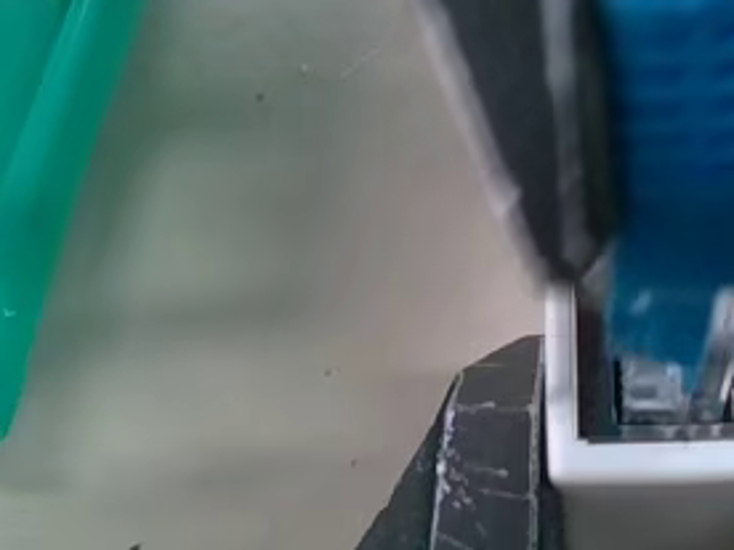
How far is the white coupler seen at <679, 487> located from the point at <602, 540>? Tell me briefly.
Around 0.9 cm.
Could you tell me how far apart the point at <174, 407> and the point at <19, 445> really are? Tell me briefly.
Just about 1.6 cm.
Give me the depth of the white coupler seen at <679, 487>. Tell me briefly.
Looks like 6.8 cm.
